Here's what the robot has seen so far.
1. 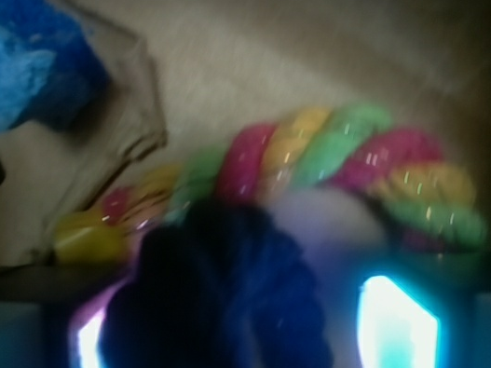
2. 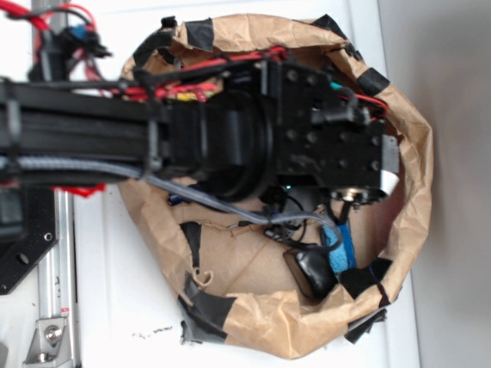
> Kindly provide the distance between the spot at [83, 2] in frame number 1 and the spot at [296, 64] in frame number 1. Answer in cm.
5.1 cm.
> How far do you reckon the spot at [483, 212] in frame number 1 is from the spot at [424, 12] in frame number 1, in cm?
5.1 cm.
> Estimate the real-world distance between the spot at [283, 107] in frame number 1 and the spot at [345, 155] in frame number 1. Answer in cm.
1.8 cm.
